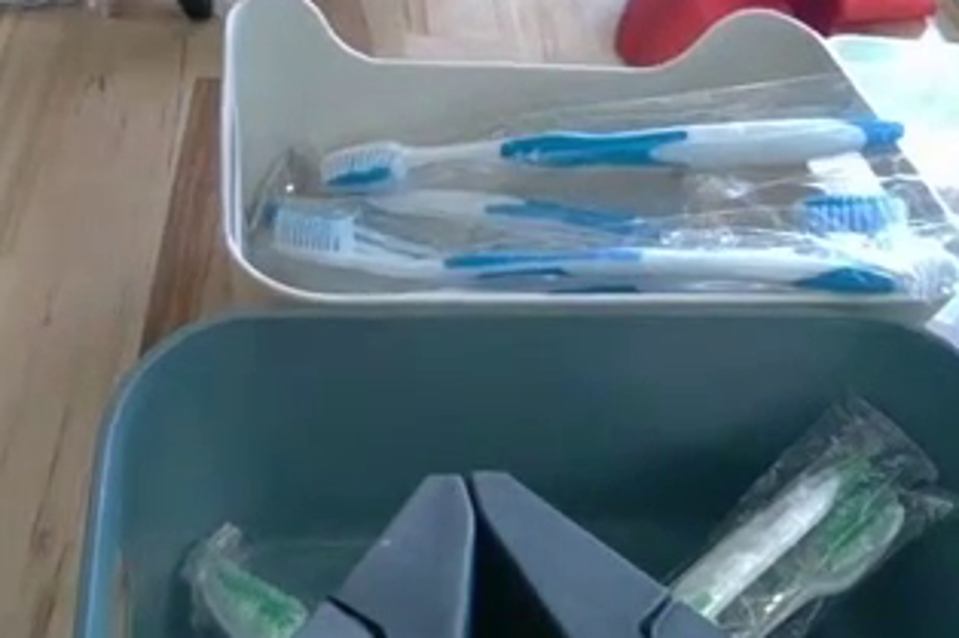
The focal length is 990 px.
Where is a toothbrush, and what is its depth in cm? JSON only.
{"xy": [789, 141], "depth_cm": 28.9}
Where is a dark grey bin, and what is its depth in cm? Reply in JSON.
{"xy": [288, 413], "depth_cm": 23.5}
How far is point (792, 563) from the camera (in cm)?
23.0
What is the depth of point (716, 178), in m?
0.293
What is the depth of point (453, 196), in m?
0.327
